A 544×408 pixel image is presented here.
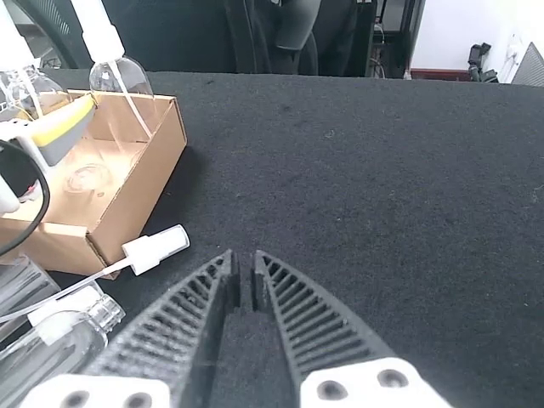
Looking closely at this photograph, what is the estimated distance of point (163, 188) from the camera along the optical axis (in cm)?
35.5

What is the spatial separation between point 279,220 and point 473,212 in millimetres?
154

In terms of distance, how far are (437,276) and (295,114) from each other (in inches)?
8.58

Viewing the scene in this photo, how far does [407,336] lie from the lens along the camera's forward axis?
0.813 ft

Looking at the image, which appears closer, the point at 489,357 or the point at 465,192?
the point at 489,357

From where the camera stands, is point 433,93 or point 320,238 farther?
point 433,93

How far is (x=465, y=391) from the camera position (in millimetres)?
226

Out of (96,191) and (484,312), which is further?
(96,191)

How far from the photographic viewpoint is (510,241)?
29.0 cm

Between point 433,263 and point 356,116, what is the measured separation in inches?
7.02

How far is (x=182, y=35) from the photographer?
2.249 feet

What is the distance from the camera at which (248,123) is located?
0.407m

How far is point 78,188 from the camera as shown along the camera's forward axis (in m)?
0.360

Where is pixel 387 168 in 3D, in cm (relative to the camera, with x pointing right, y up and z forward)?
(10.9, 2.9, 34.7)

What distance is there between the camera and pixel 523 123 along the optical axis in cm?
38.2

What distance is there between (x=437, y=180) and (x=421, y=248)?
0.076m

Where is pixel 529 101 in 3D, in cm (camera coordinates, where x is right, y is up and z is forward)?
(27.6, 10.4, 40.4)

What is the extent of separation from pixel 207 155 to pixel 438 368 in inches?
10.29

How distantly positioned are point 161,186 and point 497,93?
1.194 feet

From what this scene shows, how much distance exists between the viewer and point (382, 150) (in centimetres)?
36.3

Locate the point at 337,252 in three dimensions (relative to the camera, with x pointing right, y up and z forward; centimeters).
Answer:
(5.5, -3.9, 29.3)
